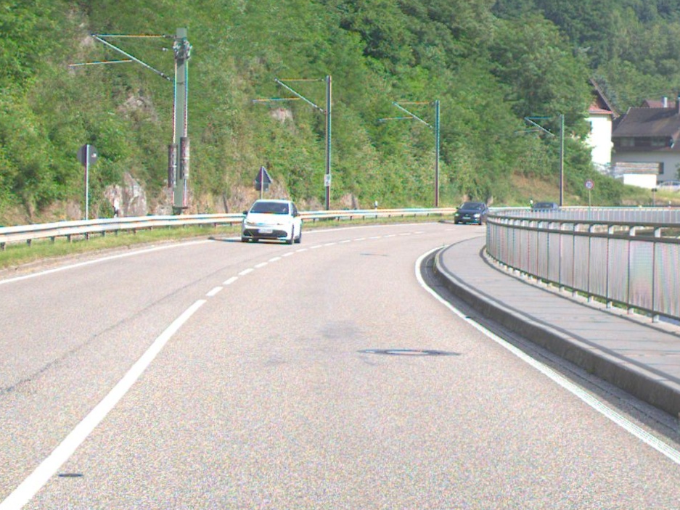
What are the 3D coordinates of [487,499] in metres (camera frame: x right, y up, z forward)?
(0.77, -1.26, 12.94)

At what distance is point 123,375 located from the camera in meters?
21.6

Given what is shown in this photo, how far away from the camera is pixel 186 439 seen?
1594 centimetres

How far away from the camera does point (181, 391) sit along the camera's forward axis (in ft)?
65.5

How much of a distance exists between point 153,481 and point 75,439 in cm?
222

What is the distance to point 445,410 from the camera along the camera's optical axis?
18.5 m

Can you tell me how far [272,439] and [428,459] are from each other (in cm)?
150

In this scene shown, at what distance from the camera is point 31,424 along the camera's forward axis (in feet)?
55.0

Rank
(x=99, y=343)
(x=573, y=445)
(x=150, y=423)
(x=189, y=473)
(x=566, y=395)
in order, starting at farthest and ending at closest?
(x=99, y=343)
(x=566, y=395)
(x=150, y=423)
(x=573, y=445)
(x=189, y=473)

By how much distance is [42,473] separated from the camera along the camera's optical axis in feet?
45.0

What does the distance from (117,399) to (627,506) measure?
278 inches

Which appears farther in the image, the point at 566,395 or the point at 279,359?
the point at 279,359

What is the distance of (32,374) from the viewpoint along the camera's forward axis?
21.3 metres

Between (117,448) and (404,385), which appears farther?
(404,385)

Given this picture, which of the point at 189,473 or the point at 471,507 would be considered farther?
the point at 189,473

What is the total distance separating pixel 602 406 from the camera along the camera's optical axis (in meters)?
19.1

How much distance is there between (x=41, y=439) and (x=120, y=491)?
2735 millimetres

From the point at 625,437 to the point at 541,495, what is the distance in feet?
11.5

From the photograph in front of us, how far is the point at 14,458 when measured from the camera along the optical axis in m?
14.5

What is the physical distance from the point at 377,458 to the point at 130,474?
1.70 meters

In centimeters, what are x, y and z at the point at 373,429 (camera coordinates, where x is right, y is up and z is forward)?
(22, -117, 1675)

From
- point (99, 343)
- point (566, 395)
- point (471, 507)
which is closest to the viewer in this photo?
point (471, 507)

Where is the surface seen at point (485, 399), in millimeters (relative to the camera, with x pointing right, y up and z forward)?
(1155, -1139, 19773)
